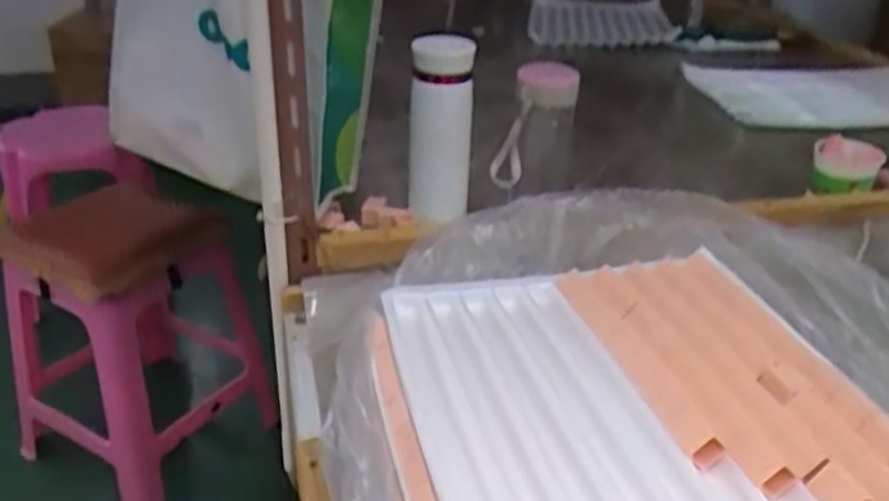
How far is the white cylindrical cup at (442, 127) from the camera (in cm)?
85.3
